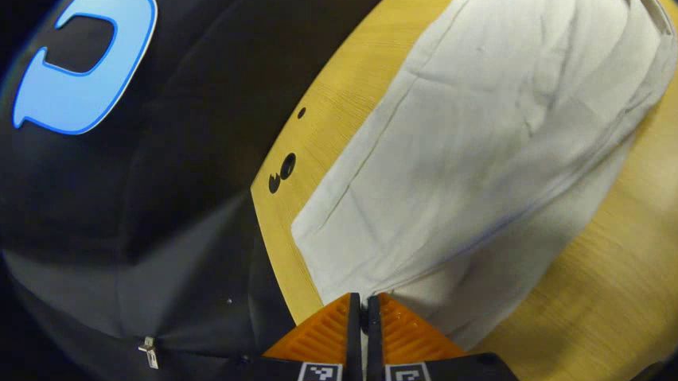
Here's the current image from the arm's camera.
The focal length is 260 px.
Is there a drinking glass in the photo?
No, there isn't.
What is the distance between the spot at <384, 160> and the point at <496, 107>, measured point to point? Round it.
12 cm
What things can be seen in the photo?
Pale fabric, a wooden surface, a black covering with a blue marking, and orange-and-black gripper fingers.
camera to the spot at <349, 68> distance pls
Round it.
40 cm
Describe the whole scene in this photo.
A pale, off-white piece of fabric lies on a wooden surface, with the orange-and-black fingers of a gripper at the bottom edge. On the left is a large black covering with a light blue marking, and a few dark spots show on the wood.
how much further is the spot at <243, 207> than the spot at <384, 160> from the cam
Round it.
37 cm
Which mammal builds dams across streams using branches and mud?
The beaver.
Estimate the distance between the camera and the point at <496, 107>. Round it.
16 cm
